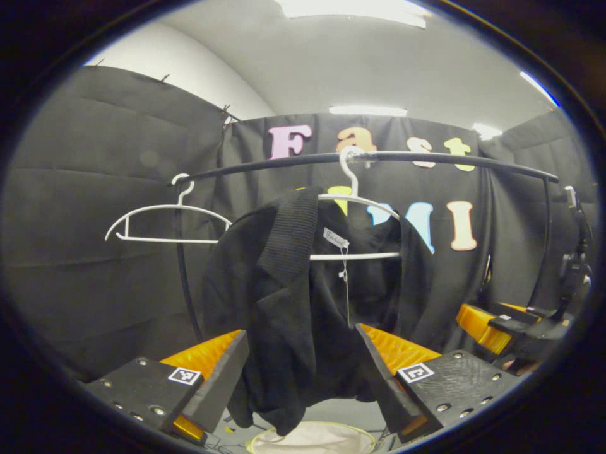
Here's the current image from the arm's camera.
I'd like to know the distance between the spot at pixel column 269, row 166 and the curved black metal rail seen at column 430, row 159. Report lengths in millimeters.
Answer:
approximately 294 mm
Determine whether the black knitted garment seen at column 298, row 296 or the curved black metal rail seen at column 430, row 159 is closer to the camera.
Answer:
the black knitted garment
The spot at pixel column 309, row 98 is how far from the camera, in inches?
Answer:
approximately 105.0 in
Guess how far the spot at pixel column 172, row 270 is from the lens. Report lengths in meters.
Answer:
approximately 0.858 m
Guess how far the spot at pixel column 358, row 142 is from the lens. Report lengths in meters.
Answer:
approximately 1.093 m
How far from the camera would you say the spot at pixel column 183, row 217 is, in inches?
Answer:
approximately 38.1 in
